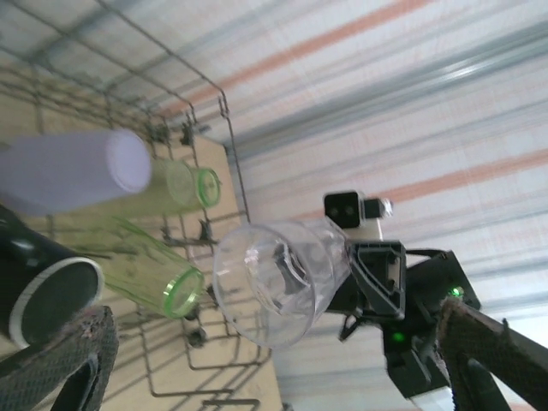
How wide is the cup seen at (x=280, y=271) from the gripper's point of view?
a) 14.6 cm
b) 9.7 cm
c) 6.5 cm
-> b) 9.7 cm
Which one's nearer, the rack or the cup seen at (x=280, y=271)?
a) the cup
b) the rack
-> a) the cup
From the camera, how far is the black mug?
a) 25.5 cm
b) 58.9 cm
c) 38.8 cm
-> a) 25.5 cm
Could you tell me how far apart the cup seen at (x=280, y=271) and the black mug seen at (x=48, y=282) really are?
a) 29.3 cm
b) 18.0 cm
-> b) 18.0 cm
